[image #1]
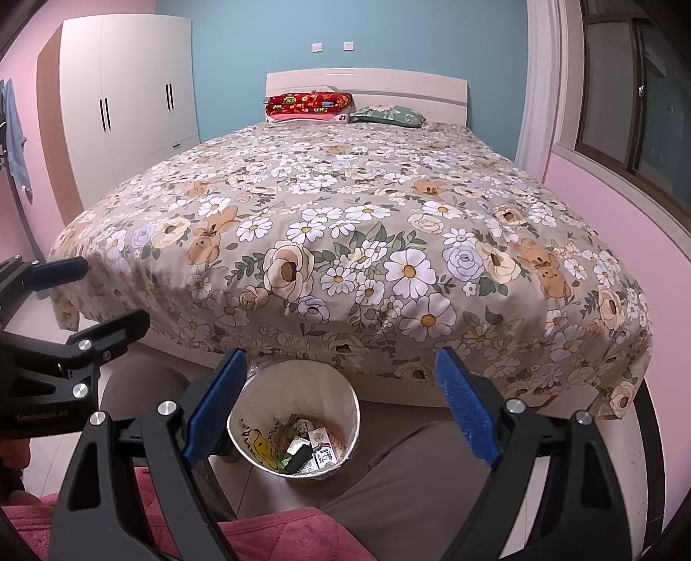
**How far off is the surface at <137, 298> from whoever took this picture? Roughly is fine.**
It's about 472 mm away.

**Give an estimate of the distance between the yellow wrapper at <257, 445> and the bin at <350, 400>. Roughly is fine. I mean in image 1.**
Roughly 234 mm in a straight line.

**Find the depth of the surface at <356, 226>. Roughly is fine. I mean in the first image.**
I'd say 428 mm.

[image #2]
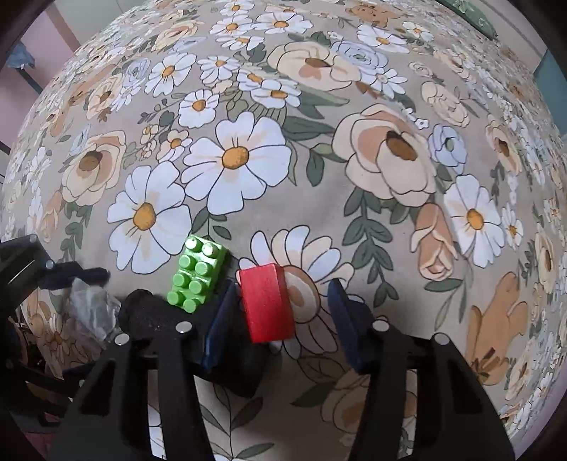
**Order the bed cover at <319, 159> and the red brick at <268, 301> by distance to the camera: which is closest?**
That would be the red brick.

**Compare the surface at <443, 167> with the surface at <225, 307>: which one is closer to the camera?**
That would be the surface at <225, 307>.

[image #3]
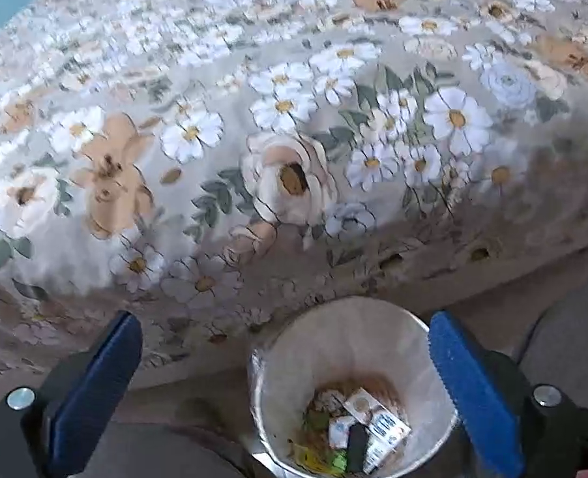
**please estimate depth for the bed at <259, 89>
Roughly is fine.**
Depth: 401 mm.

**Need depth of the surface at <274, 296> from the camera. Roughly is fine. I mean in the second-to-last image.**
Roughly 104 mm.

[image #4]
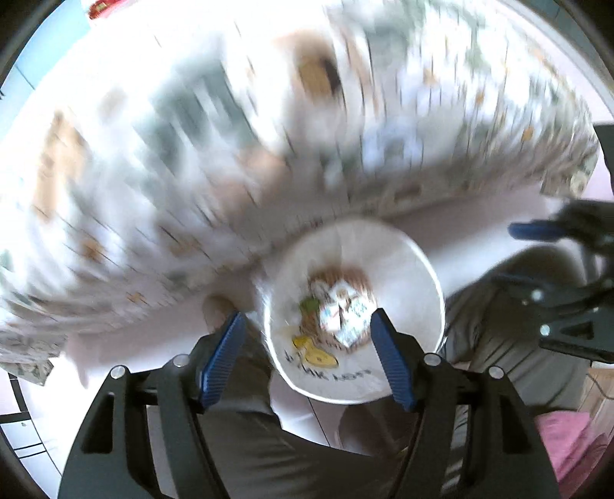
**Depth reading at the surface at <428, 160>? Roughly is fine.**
Depth: 146 mm.

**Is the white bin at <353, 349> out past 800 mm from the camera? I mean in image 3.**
No.

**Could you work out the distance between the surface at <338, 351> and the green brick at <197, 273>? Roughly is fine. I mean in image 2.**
I'd say 92 mm.

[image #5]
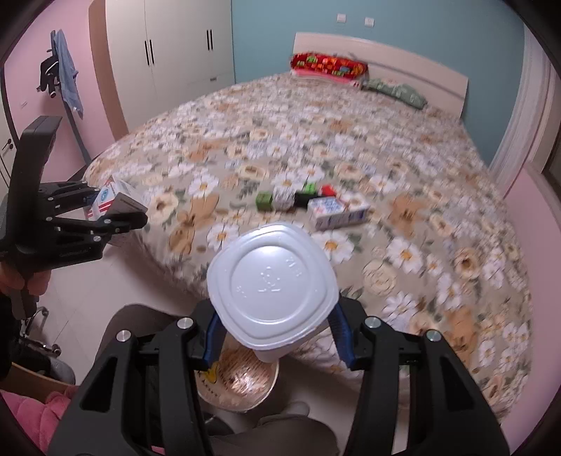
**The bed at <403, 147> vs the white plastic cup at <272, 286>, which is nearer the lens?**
The white plastic cup, by the look of it.

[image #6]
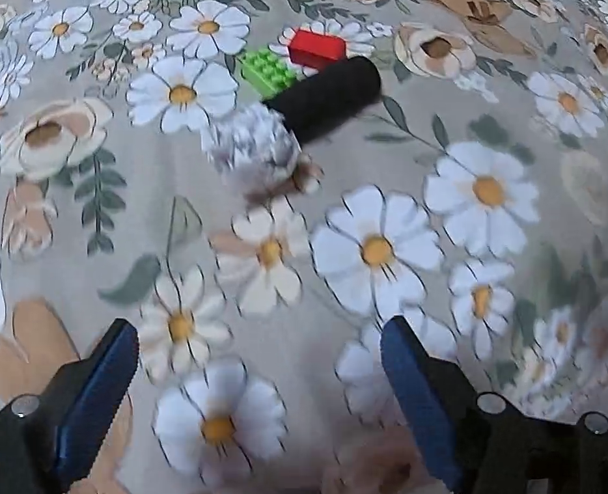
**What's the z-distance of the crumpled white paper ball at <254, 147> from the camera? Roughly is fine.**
Around 200 mm.

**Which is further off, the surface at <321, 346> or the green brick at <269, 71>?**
The farther one is the green brick at <269, 71>.

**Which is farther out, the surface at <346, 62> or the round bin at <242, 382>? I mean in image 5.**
The surface at <346, 62> is farther.

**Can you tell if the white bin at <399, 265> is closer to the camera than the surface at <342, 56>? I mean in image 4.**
No.

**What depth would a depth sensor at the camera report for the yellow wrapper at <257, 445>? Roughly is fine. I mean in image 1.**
Its depth is about 489 mm.

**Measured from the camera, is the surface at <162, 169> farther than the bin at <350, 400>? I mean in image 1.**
Yes.

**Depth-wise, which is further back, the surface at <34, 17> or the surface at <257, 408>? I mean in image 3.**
Probably the surface at <34, 17>.

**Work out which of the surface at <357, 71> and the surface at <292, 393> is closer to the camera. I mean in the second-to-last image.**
That would be the surface at <292, 393>.

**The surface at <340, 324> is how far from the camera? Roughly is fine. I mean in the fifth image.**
Roughly 81 mm from the viewpoint.

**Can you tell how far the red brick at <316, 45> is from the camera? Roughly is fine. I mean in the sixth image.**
Roughly 265 mm from the viewpoint.

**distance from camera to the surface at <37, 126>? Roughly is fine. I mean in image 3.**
Roughly 456 mm from the viewpoint.

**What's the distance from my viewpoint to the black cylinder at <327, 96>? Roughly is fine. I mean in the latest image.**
About 236 mm.

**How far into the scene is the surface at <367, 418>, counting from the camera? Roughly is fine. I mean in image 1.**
Maybe 705 mm.

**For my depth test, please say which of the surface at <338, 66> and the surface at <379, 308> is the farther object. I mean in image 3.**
That's the surface at <379, 308>.

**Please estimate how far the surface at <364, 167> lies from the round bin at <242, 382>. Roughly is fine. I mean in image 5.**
approx 836 mm

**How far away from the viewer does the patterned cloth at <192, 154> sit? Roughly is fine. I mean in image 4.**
Maybe 94 mm.

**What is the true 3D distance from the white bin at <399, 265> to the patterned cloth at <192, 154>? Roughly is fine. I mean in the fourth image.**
Around 337 mm.

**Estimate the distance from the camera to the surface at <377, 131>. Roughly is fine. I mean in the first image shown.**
Roughly 1438 mm from the viewpoint.

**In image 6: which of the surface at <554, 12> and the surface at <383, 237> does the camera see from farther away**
The surface at <554, 12> sits farther back.

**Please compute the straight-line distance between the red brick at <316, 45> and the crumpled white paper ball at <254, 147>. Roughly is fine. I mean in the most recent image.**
Close to 121 mm.

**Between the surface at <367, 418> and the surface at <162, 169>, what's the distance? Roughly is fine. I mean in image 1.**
Around 1263 mm.

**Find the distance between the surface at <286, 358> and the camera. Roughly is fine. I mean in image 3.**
Close to 528 mm.

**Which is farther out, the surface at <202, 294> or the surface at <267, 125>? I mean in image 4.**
My answer is the surface at <202, 294>.

